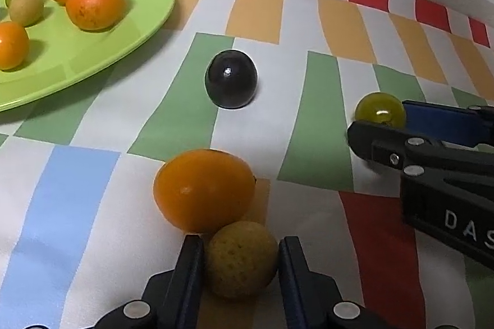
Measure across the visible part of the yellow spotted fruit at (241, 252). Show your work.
Physical span ≈ 2.7 cm
Edge pixels: (240, 220), (244, 300)
Span in the image = √((244 - 240)² + (300 - 220)²) = 80 px
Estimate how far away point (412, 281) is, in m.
0.127
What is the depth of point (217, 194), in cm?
11.8
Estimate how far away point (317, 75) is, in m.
0.209
